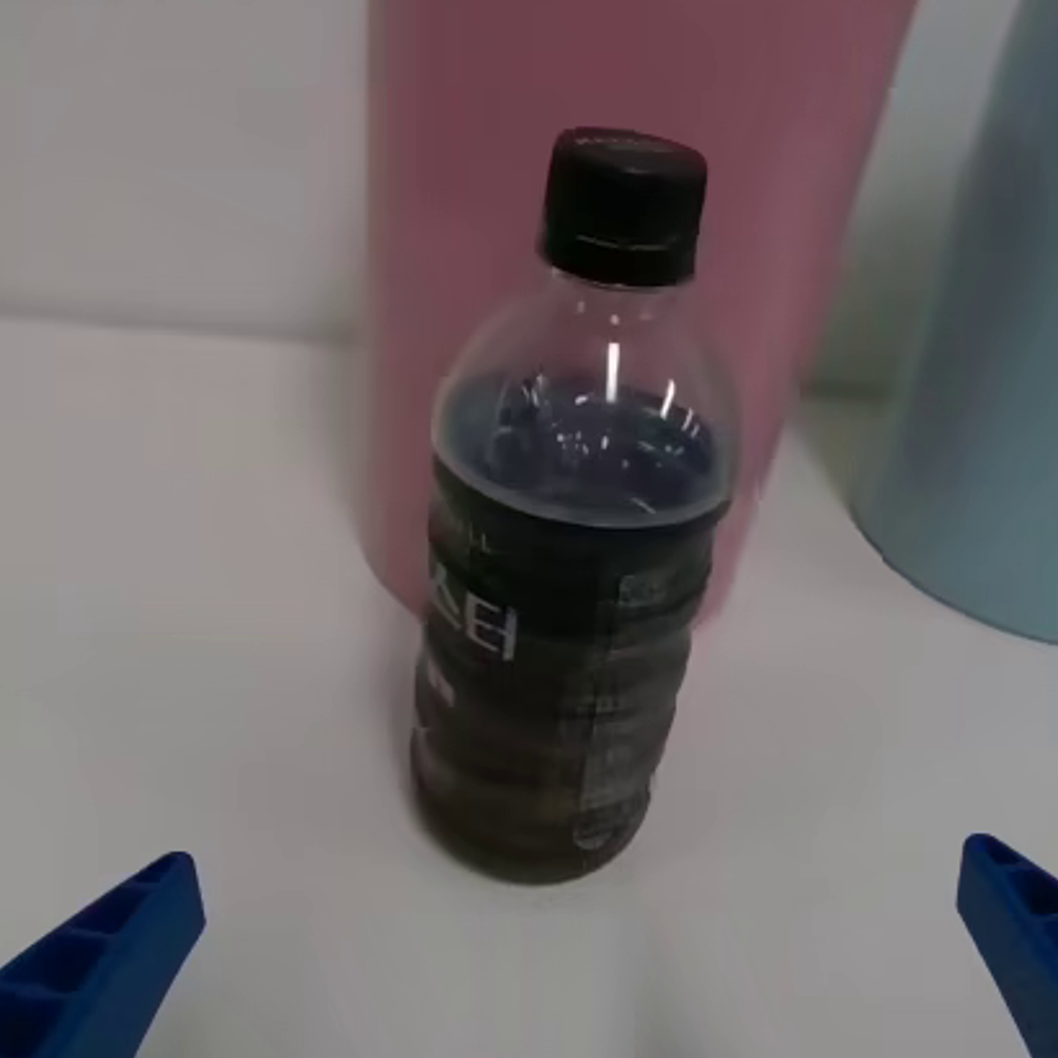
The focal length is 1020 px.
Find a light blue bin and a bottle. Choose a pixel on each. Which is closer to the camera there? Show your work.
Light blue bin: pixel (1056, 419), depth ≈ 36.0 cm
Bottle: pixel (581, 470), depth ≈ 20.1 cm
Comparison: 20.1 < 36.0
Answer: bottle
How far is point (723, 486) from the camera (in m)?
0.216
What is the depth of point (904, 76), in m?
0.476
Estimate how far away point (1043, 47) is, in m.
0.329
